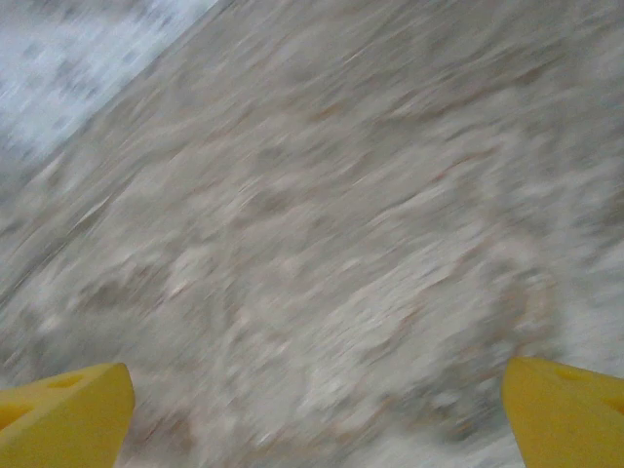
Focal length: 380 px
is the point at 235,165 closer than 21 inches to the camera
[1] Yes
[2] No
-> 1
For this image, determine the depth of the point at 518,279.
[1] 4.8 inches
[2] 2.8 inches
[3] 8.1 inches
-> 3
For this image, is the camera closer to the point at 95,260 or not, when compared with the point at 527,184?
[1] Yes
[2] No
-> 2
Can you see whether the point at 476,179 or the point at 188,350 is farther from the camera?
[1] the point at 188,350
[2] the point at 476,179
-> 1
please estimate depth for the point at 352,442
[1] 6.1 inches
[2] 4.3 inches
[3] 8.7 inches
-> 3
